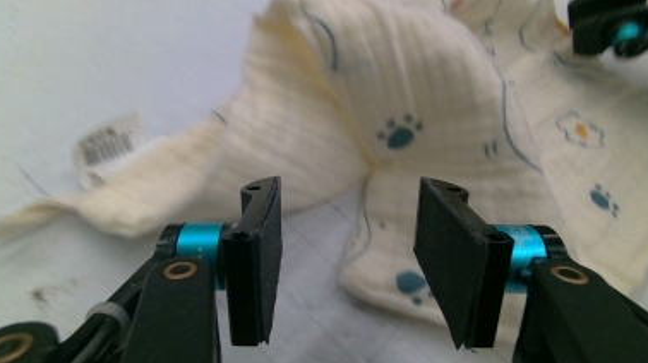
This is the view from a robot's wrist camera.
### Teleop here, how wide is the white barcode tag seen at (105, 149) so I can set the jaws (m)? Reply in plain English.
Something like 0.031 m.

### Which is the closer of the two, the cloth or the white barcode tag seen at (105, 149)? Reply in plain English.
The white barcode tag is nearer.

